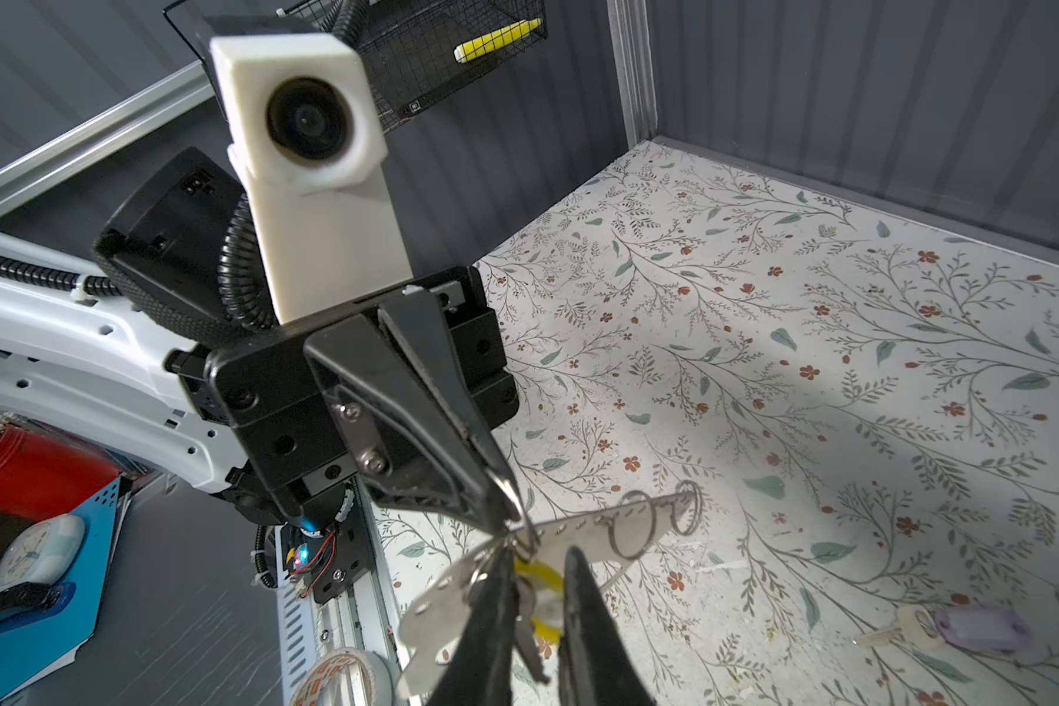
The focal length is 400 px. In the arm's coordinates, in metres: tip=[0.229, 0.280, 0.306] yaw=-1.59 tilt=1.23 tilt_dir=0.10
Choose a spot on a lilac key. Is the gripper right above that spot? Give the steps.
Lilac key: pixel (979, 630)
Where the gripper would land: (659, 690)
Offset right in the picture ≈ 0.212 m
Offset up in the picture ≈ 0.026 m
Picture right, in the arm's axes = (cos(yaw), sin(yaw)) = (cos(-1.59), sin(-1.59)) = (-0.019, -1.000)
Picture up, in the arm's axes = (-sin(yaw), cos(yaw)) = (1.000, -0.019)
Move = offset right × picture right + offset up × picture up = 0.212 × (-0.019, -1.000) + 0.026 × (1.000, -0.019) = (0.022, -0.212) m
Goal = tip + move = (0.229, 0.280) + (0.022, -0.212) = (0.251, 0.068) m
Length of the move = √(0.022² + (-0.212)²) = 0.213 m
Lined up (within 0.02 m)? 0.213 ≥ 0.02, so no
